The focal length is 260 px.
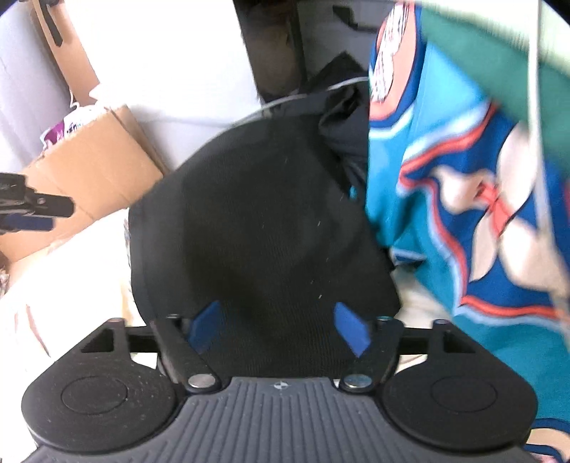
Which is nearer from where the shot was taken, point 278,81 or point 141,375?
point 141,375

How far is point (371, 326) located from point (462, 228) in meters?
0.126

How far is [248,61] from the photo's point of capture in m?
0.350

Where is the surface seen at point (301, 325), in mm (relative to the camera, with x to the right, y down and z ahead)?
(21, 82, 238)

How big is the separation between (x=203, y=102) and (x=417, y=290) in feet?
1.388

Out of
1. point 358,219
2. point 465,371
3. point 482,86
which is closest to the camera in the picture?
point 465,371

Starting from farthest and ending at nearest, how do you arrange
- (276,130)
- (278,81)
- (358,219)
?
(278,81) > (276,130) > (358,219)

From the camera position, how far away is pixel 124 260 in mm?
380

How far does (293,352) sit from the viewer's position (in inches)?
8.98

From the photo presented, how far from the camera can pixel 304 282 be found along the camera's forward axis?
25.6 cm

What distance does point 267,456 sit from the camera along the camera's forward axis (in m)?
0.035

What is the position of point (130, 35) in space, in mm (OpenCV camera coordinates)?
(-224, -306, 258)

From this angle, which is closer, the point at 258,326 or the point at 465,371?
the point at 465,371

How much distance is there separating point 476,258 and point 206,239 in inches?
9.91

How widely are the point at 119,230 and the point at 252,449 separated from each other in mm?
486

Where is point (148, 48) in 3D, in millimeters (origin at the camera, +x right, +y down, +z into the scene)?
(-201, -290, 286)

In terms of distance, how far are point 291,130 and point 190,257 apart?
23.4 centimetres

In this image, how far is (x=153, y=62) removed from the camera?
30.9 centimetres

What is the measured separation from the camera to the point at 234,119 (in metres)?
0.427

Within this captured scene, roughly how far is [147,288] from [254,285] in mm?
119

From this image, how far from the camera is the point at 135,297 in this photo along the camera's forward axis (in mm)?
253

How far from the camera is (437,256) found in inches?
7.70

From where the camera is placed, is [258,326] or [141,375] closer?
[141,375]
